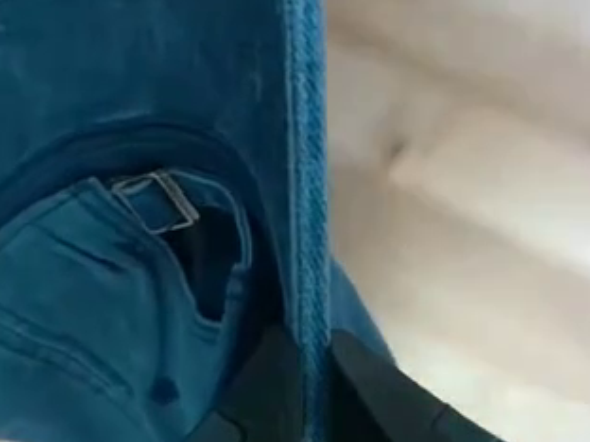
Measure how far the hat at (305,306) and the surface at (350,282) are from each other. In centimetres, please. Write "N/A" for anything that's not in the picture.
12.0 cm

